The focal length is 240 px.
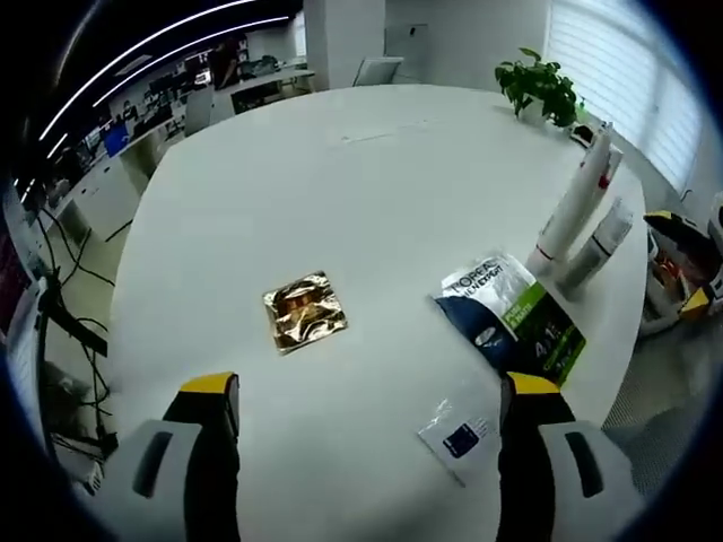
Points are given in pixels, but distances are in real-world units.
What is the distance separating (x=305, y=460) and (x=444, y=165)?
426mm

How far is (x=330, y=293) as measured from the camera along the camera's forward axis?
0.216 meters

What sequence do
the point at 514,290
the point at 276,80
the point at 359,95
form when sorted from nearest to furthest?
1. the point at 514,290
2. the point at 359,95
3. the point at 276,80

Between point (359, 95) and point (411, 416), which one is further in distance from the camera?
point (359, 95)

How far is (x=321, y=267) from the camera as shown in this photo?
0.769 ft

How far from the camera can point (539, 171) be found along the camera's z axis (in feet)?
1.259

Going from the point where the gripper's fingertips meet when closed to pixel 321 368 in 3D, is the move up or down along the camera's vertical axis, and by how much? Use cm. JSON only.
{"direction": "down", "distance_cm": 2.7}

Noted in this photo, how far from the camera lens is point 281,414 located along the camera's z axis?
0.151 meters

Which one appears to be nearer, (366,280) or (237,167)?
(366,280)

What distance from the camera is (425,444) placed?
0.137 metres

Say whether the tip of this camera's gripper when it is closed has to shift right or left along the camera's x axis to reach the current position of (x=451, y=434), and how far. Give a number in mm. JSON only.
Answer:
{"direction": "right", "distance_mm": 66}

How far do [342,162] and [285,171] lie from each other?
0.315ft

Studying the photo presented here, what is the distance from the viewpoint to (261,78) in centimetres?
175.5

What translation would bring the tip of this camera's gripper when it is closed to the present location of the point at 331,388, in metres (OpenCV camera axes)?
(-0.025, 0.040, 0.041)

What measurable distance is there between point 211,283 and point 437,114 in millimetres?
675

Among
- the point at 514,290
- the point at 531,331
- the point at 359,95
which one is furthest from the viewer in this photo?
the point at 359,95

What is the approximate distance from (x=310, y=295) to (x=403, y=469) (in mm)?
169

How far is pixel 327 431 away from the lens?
0.476 feet

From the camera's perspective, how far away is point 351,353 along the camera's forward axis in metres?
0.183

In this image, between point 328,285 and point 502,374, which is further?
point 328,285

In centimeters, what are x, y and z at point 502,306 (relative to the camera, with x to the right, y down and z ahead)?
(12.7, 3.4, 19.8)

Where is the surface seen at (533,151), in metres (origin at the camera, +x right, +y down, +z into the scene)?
(0.435, -0.309, 0.453)

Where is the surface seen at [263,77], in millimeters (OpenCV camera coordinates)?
(-1148, -2146, 1812)

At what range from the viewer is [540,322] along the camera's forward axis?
0.185 metres

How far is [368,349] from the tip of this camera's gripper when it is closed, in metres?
0.062

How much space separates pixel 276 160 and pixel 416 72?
320.4cm

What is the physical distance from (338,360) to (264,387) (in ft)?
0.216
